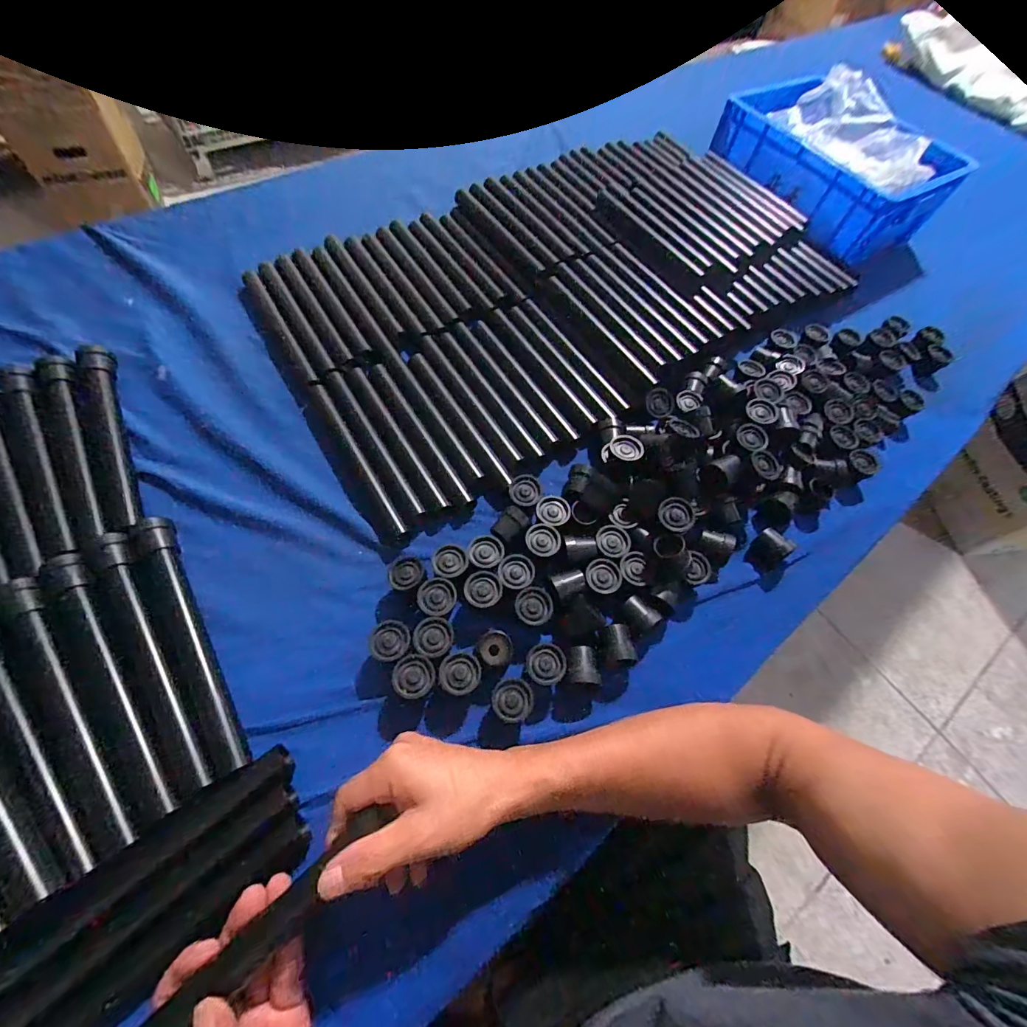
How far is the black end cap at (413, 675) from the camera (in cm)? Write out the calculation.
Endpoints: (413, 654), (413, 701)
Real size ≈ 4.1 cm
Size in the image = 701 - 654 = 47 px
Focal length ≈ 450 px
Depth = focal length × real size / size in the image = 450 × 4.1 / 47 = 39.3 cm
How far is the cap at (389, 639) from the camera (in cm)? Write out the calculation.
Endpoints: (389, 619), (389, 663)
Real size ≈ 4.0 cm
Size in the image = 663 - 619 = 44 px
Depth = focal length × real size / size in the image = 450 × 4.0 / 44 = 40.9 cm
